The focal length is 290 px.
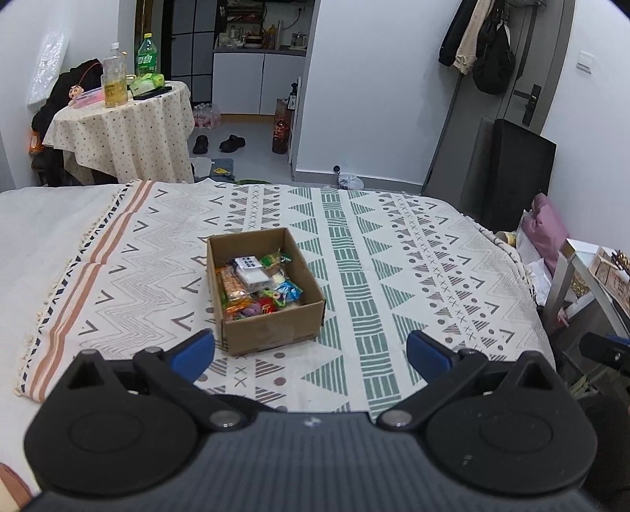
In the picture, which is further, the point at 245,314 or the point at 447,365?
the point at 245,314

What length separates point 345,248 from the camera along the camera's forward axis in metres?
0.696

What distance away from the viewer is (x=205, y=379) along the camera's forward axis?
40.1cm

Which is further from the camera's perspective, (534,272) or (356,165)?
(356,165)

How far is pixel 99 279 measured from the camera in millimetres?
509

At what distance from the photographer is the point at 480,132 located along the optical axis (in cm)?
82.1

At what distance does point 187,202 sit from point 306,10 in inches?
112.90

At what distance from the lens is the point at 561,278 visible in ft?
1.680

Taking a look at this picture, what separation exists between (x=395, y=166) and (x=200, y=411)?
6.571ft

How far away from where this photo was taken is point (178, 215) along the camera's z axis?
0.717m

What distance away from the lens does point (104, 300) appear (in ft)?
1.558

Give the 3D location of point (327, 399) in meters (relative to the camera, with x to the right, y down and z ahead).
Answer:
(0.026, 0.210, 0.410)

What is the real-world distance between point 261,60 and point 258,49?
126 millimetres

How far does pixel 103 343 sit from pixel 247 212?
494 mm

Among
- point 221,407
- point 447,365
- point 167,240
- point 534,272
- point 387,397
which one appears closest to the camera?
point 221,407

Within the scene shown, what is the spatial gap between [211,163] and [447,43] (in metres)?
1.715

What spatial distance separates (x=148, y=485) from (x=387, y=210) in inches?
34.16

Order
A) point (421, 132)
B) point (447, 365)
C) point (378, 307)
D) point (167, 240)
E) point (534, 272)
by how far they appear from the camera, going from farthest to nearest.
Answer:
point (421, 132)
point (534, 272)
point (167, 240)
point (378, 307)
point (447, 365)

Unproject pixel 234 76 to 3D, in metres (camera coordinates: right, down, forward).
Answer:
(-0.725, -1.752, 2.306)

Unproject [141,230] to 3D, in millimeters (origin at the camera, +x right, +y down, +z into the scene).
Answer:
(-428, -79, 652)

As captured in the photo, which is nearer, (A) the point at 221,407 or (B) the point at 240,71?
(A) the point at 221,407

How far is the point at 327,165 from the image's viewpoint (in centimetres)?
182.1

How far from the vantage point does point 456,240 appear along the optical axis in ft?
2.505
